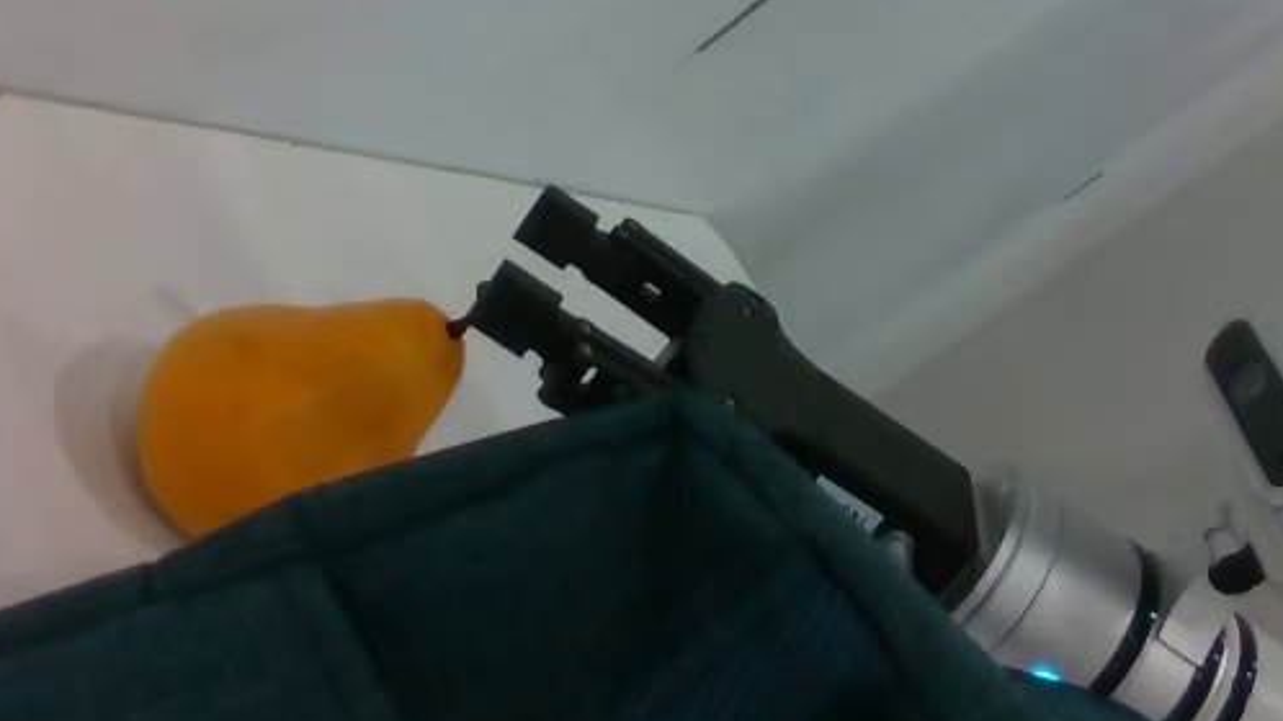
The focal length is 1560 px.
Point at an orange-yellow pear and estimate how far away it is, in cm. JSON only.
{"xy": [297, 405], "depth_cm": 39.3}
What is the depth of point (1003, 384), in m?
1.62
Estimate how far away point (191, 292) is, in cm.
47.8
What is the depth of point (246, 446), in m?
0.39
